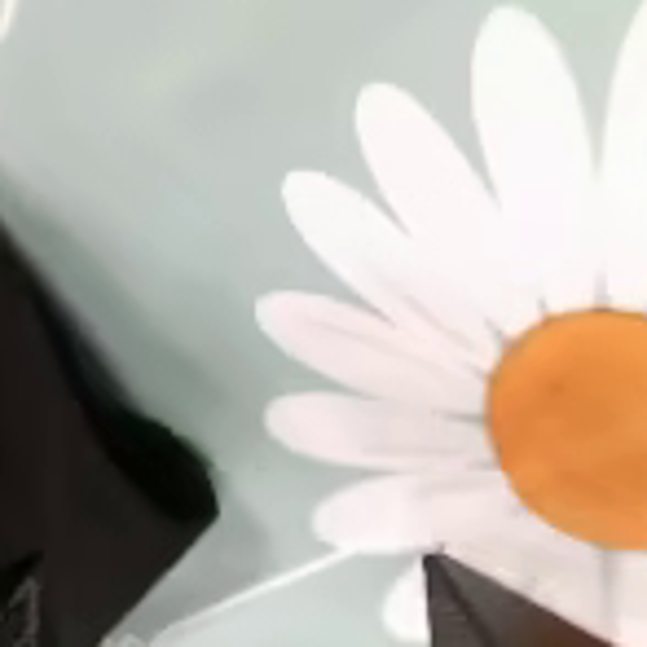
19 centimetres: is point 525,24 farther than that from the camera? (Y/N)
N
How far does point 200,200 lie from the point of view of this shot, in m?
0.176 metres
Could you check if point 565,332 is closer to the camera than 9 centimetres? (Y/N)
N
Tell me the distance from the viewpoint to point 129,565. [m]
0.205 metres
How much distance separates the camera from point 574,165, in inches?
5.7 inches
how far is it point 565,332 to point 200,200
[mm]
65 millimetres
